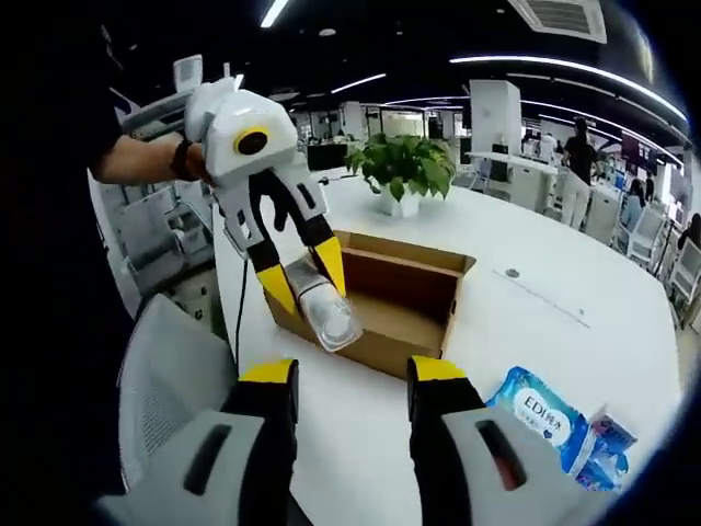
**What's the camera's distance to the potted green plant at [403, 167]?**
65.3 centimeters

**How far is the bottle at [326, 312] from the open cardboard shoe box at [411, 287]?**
27.1 centimeters

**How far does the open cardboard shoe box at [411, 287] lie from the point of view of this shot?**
39.6 centimeters

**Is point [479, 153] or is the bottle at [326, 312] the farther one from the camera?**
Point [479, 153]

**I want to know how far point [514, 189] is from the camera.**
241.5 centimeters

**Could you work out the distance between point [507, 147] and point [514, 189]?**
235.6 centimeters

